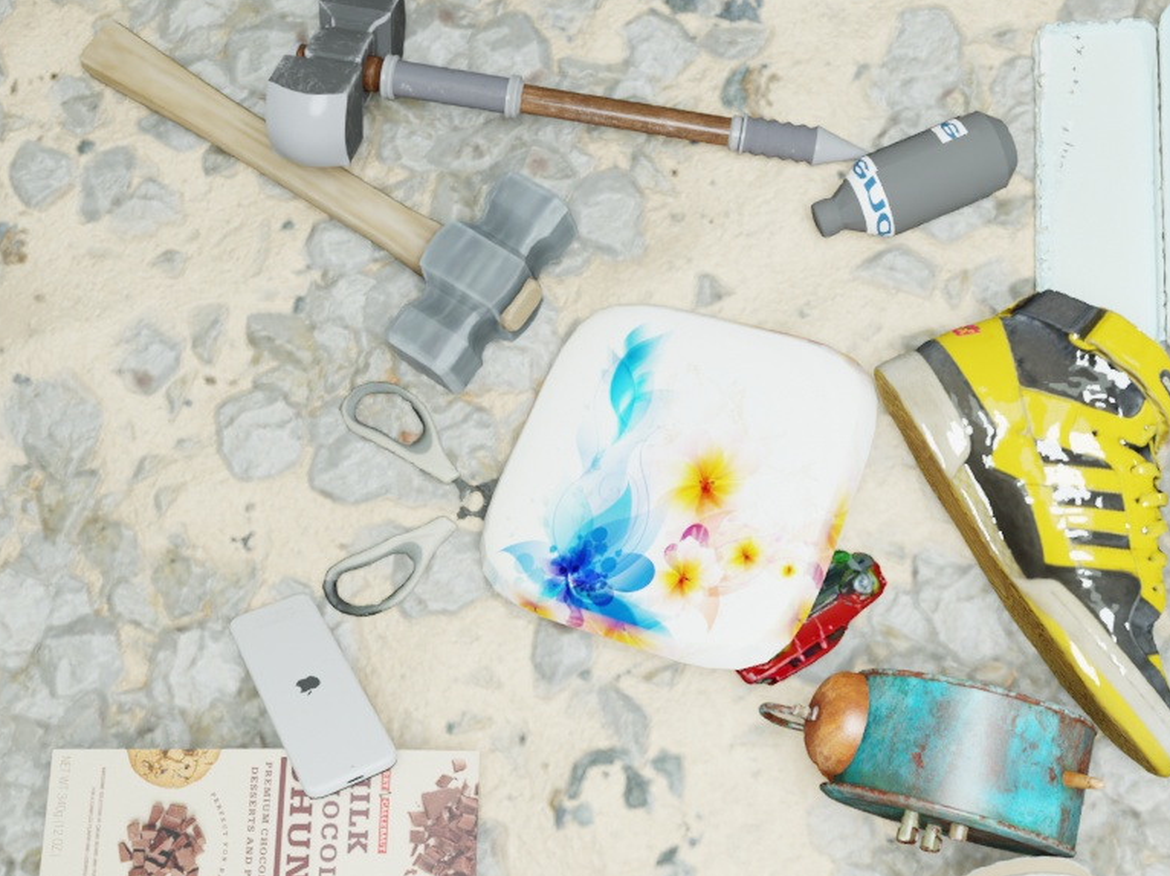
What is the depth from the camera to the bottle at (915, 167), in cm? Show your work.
Opposite edges: (814, 222), (1012, 139)
True span across the line of sight ≈ 11.6 cm
Span in the image = √((1012 - 814)² + (222 - 139)²) = 215 px
Focal length ≈ 1400 px
Distance from the camera = focal length × true span / span in the image = 1400 × 11.6 / 215 = 75.5 cm
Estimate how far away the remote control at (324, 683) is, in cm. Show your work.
Opposite edges: (272, 603), (355, 785)
True span across the line of sight ≈ 10.0 cm
Span in the image = √((355 - 272)² + (785 - 603)²) = 200 px
Distance from the camera = focal length × true span / span in the image = 1400 × 10.0 / 200 = 70.0 cm
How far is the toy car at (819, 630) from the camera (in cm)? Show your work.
Opposite edges: (871, 556), (766, 685)
True span across the line of sight ≈ 8.4 cm
Span in the image = √((871 - 766)² + (685 - 556)²) = 166 px
Distance from the camera = focal length × true span / span in the image = 1400 × 8.4 / 166 = 70.8 cm
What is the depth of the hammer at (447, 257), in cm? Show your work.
Opposite edges: (97, 28), (476, 373)
True span across the line of sight ≈ 29.3 cm
Span in the image = √((476 - 97)² + (373 - 28)²) = 513 px
Distance from the camera = focal length × true span / span in the image = 1400 × 29.3 / 513 = 80.0 cm
